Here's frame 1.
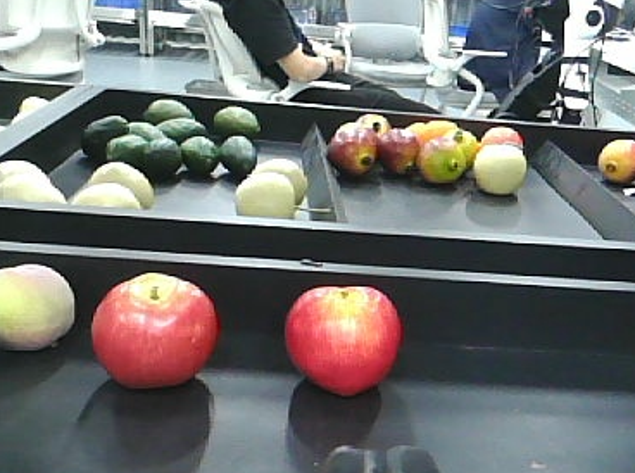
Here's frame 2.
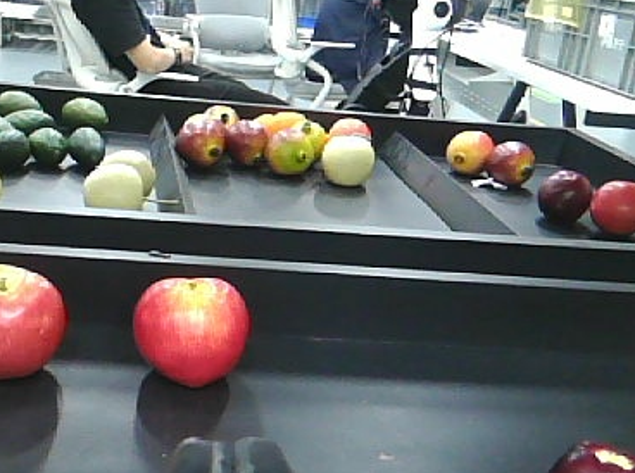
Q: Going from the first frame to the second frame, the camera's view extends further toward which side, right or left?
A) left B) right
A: B
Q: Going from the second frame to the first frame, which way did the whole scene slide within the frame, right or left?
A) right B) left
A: A
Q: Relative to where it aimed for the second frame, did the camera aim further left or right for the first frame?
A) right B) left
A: B
